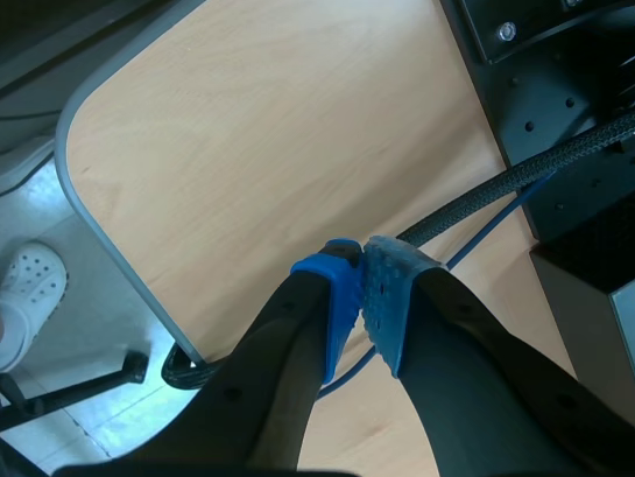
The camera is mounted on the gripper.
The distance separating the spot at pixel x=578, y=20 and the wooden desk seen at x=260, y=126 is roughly 18.2 cm.
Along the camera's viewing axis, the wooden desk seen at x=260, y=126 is 26.3 cm out.
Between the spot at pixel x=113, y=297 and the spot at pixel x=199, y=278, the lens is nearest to the spot at pixel x=199, y=278.
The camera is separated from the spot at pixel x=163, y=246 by 27.5 cm.
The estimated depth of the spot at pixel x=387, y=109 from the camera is 27.4 cm.
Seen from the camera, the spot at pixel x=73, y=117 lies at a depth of 24.4 cm.
